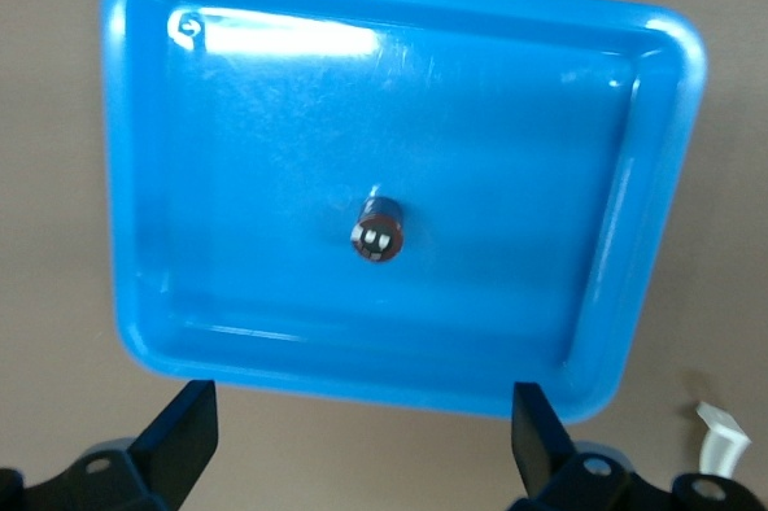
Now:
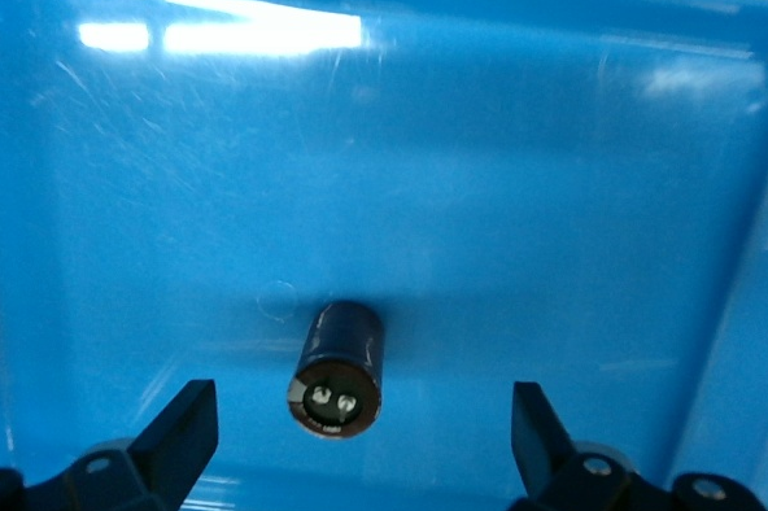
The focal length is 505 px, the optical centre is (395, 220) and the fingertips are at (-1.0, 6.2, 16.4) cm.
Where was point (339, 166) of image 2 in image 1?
[379, 115]
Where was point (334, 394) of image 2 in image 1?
[378, 234]
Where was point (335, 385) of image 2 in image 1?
[378, 230]
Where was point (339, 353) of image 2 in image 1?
[380, 213]
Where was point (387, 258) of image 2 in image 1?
[406, 171]
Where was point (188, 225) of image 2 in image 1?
[290, 149]
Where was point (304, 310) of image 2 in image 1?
[356, 201]
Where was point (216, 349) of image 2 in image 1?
[302, 228]
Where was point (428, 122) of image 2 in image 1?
[430, 89]
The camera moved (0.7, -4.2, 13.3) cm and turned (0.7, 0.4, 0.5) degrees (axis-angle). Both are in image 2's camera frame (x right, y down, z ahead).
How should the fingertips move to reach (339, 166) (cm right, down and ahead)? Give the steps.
Match in image 1: (379, 115)
Lens distortion: small
Corrected for the turn = (379, 115) rotated by (-0.7, -0.4, -0.5) degrees = (375, 122)
Disparity in y = 122 − 166 = -44 px
Pixels from centre = 122 − 220 = -98 px
Depth = (focal length × move down − pixels from centre × move ahead) ÷ disparity = (505 × (-4.2) − (-98) × 13.3) ÷ (-44) = (-2121 − (-1303.4)) ÷ (-44) = -817.6 ÷ (-44) = 18.6 cm
Right of the camera = (x − centre x) × depth ÷ focal length = (339 − 395) × 18.6 ÷ 505 = -2.1 cm
Down from the camera = (y − centre y) × depth ÷ focal length = (166 − 220) × 18.6 ÷ 505 = -2.0 cm
Offset = (right, down, depth) − fingertips = (-2.1, -2.0, 18.6) − (-1.0, 6.2, 16.4) = (-1.1, -8.2, 2.2) cm
Would closing now pinch that exact spot? no
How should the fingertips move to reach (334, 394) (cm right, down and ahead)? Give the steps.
Match in image 1: (378, 234)
Lens distortion: small
Corrected for the turn = (378, 234) rotated by (-0.7, -0.4, -0.5) degrees = (375, 240)
Disparity in y = 240 − 394 = -154 px
Pixels from centre = 240 − 220 = 20 px
Depth = (focal length × move down − pixels from centre × move ahead) ÷ disparity = (505 × (-4.2) − 20 × 13.3) ÷ (-154) = (-2121 − 266) ÷ (-154) = -2387 ÷ (-154) = 15.5 cm
Right of the camera = (x − centre x) × depth ÷ focal length = (334 − 395) × 15.5 ÷ 505 = -1.9 cm
Down from the camera = (y − centre y) × depth ÷ focal length = (394 − 220) × 15.5 ÷ 505 = 5.3 cm
Offset = (right, down, depth) − fingertips = (-1.9, 5.3, 15.5) − (-1.0, 6.2, 16.4) = (-0.9, -0.9, -0.9) cm
Would closing now pinch that exact spot? yes
